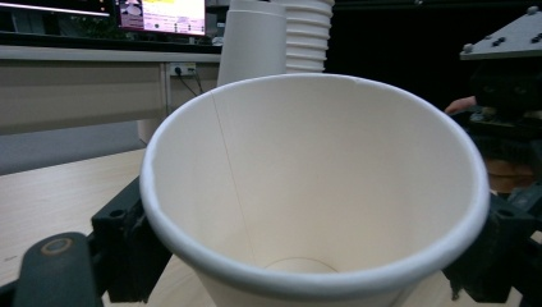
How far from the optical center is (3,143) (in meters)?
1.81

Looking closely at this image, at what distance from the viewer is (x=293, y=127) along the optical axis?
12.5cm

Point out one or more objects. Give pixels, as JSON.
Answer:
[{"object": "cup", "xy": [312, 192]}]

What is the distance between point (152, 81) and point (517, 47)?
5.891 ft

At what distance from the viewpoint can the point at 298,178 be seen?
130 mm

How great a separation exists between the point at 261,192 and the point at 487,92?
0.19m

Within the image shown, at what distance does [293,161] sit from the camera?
5.06 inches

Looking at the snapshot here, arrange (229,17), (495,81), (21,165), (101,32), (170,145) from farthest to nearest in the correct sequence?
(101,32), (21,165), (229,17), (495,81), (170,145)

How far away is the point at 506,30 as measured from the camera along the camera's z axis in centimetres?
21.1

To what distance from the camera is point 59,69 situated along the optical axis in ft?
4.43

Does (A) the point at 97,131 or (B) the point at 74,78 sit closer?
(B) the point at 74,78

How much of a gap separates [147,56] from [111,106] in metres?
0.35

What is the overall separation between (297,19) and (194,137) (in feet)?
0.97

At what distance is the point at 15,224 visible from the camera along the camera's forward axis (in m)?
0.29

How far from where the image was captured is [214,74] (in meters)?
1.97

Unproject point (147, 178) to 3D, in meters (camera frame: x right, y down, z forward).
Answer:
(-0.031, 0.006, 0.069)

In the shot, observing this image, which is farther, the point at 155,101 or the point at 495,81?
the point at 155,101

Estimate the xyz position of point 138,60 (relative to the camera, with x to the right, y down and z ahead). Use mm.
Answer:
(-737, -519, 1538)
